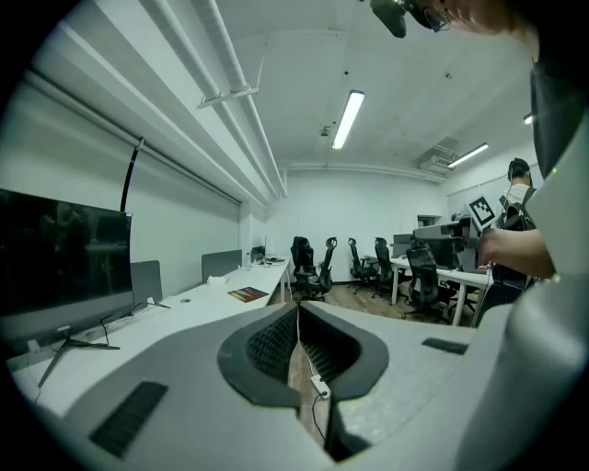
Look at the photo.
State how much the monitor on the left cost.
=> Can't tell from the photo.
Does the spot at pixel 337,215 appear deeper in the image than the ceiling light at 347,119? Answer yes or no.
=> Yes.
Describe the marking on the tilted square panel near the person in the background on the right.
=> It has a black-and-white blocky pattern, like a fiducial marker.
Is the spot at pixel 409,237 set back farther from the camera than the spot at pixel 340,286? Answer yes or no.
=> No.
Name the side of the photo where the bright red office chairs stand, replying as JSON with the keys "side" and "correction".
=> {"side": null, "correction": "The office chairs are black, not bright red."}
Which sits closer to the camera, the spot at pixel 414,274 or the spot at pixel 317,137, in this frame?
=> The spot at pixel 414,274.
